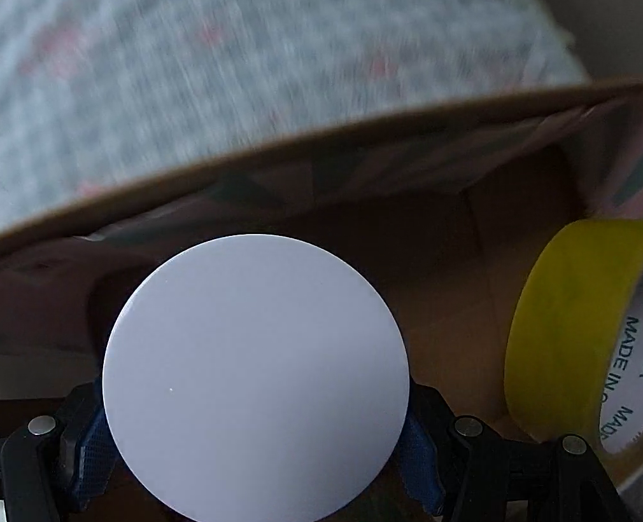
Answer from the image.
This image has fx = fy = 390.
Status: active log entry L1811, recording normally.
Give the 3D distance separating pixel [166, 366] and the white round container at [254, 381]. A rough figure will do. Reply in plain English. That's roughly 2 cm.
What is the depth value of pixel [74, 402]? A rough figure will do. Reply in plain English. Depth: 8 cm.
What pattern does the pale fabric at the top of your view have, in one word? Checked
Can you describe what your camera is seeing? A smooth white round object sits between my black and blue gripper fingers over an open cardboard box that has a yellow roll of tape in it, with a pale checked fabric behind.
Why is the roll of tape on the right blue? The roll of tape on the right is yellow, not blue.
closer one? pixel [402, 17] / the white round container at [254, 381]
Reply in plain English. Going with the white round container at [254, 381].
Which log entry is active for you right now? The active log entry is L1811.
